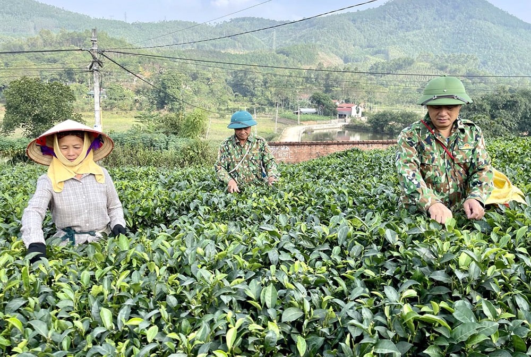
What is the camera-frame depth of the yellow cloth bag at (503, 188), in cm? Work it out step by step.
Edges: (485, 202), (526, 202)
Physical size across the line of sight ≈ 24.5 cm
Apparent size = 526 − 485 = 41 px
Focal length ≈ 420 px
Depth = focal length × physical size ÷ apparent size = 420 × 24.5 ÷ 41 = 251.0 cm
